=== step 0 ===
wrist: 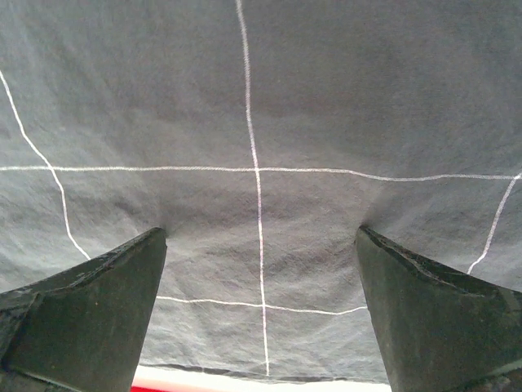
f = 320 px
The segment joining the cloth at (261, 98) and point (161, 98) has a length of 3.7 centimeters.
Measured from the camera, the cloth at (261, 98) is 11.3 centimeters away.
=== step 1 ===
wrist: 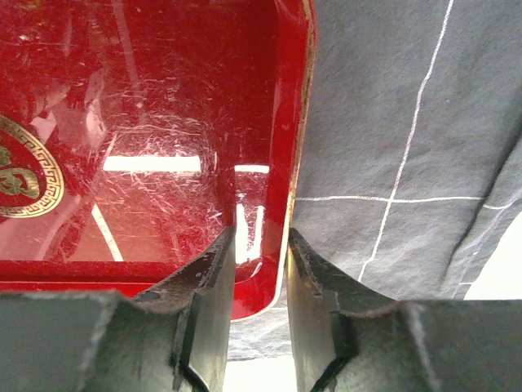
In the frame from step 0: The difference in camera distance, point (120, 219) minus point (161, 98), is 3.6 centimeters.
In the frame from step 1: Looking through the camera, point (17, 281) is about 17.1 centimeters away.
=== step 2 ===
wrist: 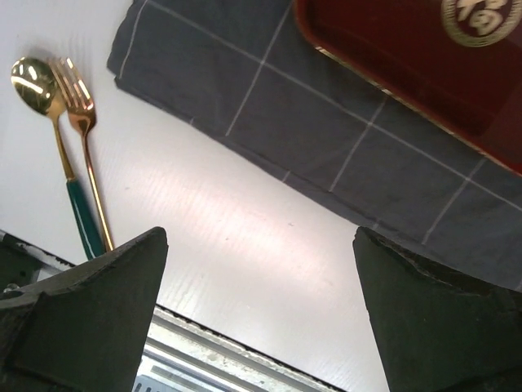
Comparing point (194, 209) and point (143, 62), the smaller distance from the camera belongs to point (143, 62).
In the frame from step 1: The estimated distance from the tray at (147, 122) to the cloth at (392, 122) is 9.4 centimeters.
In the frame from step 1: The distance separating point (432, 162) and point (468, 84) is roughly 3.3 centimeters.
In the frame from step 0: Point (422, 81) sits 10.4 centimeters from the camera.
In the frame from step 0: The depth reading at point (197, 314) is 19.1 centimeters.
